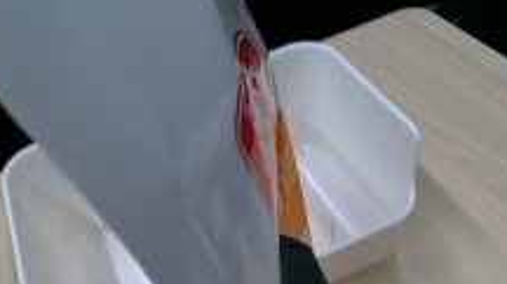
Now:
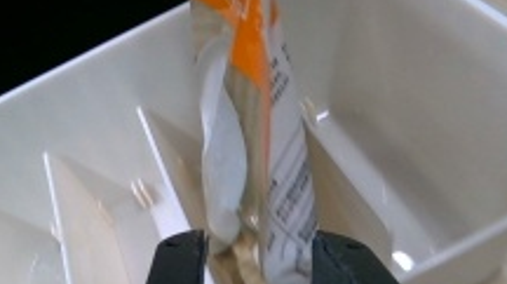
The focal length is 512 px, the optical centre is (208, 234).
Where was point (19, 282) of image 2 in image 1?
[72, 254]
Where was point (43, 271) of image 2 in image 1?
[88, 247]
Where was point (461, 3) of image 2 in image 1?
[375, 99]
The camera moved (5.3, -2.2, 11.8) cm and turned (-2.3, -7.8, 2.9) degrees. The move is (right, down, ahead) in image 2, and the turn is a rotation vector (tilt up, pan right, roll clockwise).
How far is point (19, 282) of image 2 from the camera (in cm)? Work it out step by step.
Match in image 1: (72, 254)
Lens distortion: small
Corrected for the turn = (72, 254) rotated by (2.3, 7.8, -2.9) degrees = (145, 238)
Shift in x = 145 − 19 = 126 px
Pixels from centre = 145 − 208 = -63 px
Depth = (focal length × move right − pixels from centre × move ahead) ÷ shift = (512 × 5.3 − (-63) × 11.8) ÷ 126 = (2713.6 − (-743.4)) ÷ 126 = 3457 ÷ 126 = 27.4 cm
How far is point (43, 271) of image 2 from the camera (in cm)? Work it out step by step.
Match in image 1: (88, 247)
Lens distortion: small
Corrected for the turn = (88, 247) rotated by (2.3, 7.8, -2.9) degrees = (160, 231)
Shift in x = 160 − 43 = 117 px
Pixels from centre = 160 − 208 = -48 px
Depth = (focal length × move right − pixels from centre × move ahead) ÷ shift = (512 × 5.3 − (-48) × 11.8) ÷ 117 = (2713.6 − (-566.4)) ÷ 117 = 3280 ÷ 117 = 28.0 cm
